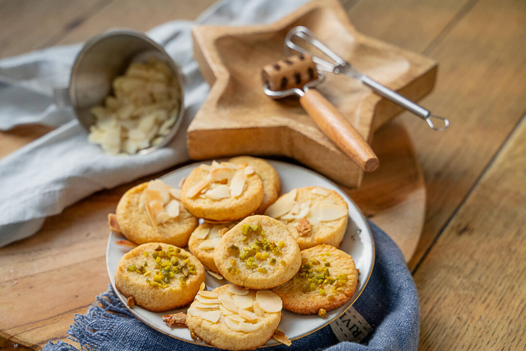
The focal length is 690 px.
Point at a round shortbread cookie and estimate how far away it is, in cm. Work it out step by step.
Pixel: (159, 276)
Edges: (115, 273), (203, 279)
Span in pixels = sqrt((203 - 115)^2 + (279 - 273)^2) = 88 px
Physical span: about 5.6 cm
Depth = focal length * physical span / span in pixels = 690 * 5.6 / 88 = 43.9 cm
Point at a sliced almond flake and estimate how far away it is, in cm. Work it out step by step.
Pixel: (282, 204)
Edges: (269, 216), (297, 191)
Span in pixels = sqrt((297 - 269)^2 + (216 - 191)^2) = 38 px
Physical span: about 2.6 cm
Depth = focal length * physical span / span in pixels = 690 * 2.6 / 38 = 47.2 cm
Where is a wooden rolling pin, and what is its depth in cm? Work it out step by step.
Pixel: (317, 107)
Edges: (275, 62), (376, 167)
Span in pixels = sqrt((376 - 275)^2 + (167 - 62)^2) = 146 px
Physical span: about 11.2 cm
Depth = focal length * physical span / span in pixels = 690 * 11.2 / 146 = 52.9 cm
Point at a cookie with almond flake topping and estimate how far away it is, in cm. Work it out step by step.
Pixel: (222, 191)
Edges: (181, 192), (262, 189)
Span in pixels = sqrt((262 - 181)^2 + (192 - 189)^2) = 81 px
Physical span: about 5.6 cm
Depth = focal length * physical span / span in pixels = 690 * 5.6 / 81 = 47.7 cm
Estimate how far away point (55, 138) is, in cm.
58.8
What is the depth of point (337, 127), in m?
0.501
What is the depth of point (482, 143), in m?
0.586
